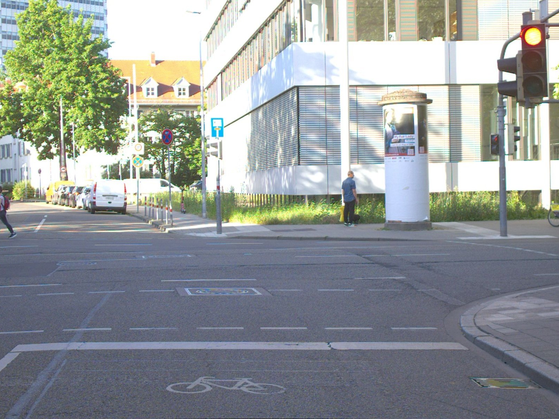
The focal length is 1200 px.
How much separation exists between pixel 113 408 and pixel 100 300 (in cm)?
732

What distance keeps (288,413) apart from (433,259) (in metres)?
15.1

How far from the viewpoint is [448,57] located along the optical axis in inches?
1873

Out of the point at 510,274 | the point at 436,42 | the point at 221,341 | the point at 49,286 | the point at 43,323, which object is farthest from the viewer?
the point at 436,42

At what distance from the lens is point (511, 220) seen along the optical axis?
110ft

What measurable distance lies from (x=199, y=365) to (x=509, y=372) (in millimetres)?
2671

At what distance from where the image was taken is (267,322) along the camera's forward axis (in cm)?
1334

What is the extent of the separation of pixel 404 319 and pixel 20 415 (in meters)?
6.54

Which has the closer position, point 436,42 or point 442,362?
point 442,362

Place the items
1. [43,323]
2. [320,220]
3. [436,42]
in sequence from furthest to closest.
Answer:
[436,42] → [320,220] → [43,323]

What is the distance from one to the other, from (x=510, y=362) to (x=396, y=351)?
1107mm

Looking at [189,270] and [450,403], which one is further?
[189,270]

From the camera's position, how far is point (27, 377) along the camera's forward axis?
381 inches

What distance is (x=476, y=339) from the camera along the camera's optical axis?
12.4m

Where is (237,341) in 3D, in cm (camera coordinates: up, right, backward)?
(-130, -41, -1184)

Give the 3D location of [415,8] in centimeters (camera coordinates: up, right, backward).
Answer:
(791, 539, -4761)

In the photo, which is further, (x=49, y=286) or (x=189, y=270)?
(x=189, y=270)

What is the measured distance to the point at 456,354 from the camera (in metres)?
11.2

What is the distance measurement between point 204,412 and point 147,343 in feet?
11.8

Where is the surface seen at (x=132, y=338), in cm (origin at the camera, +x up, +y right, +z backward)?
(-129, -147, -1196)

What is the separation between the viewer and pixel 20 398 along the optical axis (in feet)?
28.5

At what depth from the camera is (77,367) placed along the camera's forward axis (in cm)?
1009

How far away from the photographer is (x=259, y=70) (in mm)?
64205
